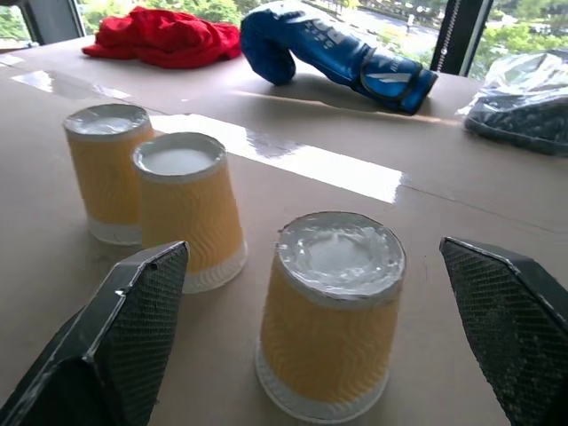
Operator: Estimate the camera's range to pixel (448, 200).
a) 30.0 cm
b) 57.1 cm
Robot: a
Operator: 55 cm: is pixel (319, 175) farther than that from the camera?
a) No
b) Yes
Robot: a
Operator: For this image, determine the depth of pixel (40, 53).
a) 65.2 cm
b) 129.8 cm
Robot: a
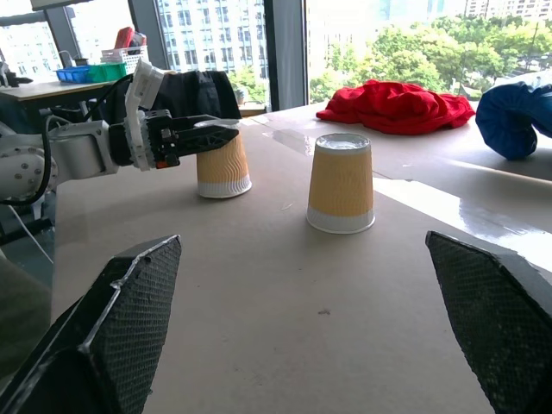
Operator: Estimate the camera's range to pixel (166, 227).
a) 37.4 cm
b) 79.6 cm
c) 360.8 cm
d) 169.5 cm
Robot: a
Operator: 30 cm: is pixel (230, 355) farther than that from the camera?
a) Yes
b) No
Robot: b
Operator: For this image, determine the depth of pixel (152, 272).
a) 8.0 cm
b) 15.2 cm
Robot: a
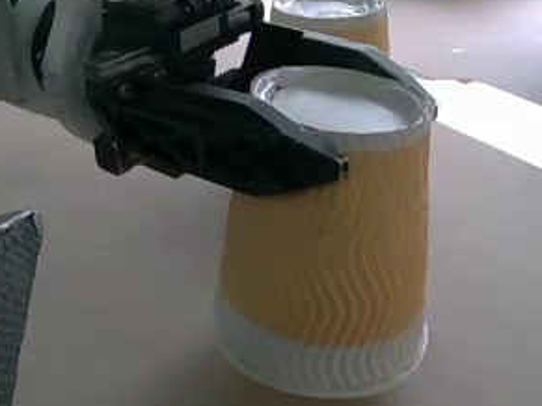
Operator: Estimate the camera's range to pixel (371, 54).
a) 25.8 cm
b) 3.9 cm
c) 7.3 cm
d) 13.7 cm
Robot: a
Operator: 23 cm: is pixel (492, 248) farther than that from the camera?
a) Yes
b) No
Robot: a
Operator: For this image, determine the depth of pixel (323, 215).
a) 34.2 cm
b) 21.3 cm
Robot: b
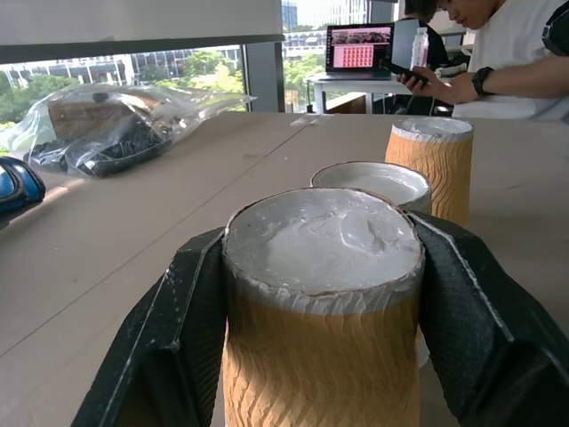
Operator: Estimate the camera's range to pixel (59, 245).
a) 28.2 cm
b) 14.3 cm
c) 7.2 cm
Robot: a
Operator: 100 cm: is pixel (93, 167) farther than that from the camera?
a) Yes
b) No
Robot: b
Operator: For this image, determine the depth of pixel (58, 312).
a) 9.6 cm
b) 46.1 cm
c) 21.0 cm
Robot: c
